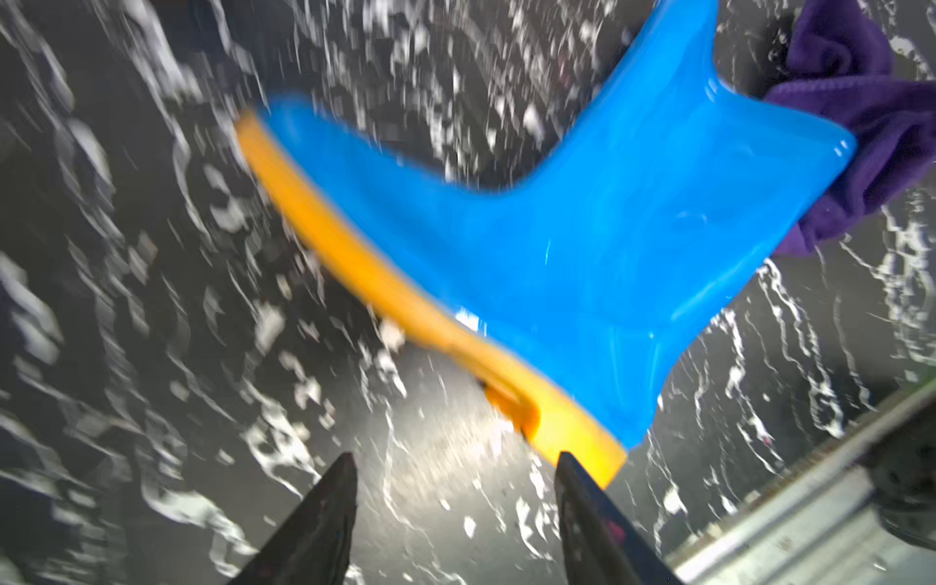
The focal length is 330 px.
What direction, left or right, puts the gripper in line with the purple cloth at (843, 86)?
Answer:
right
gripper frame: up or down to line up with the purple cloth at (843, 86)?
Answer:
up
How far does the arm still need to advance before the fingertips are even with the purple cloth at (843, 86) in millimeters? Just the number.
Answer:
179
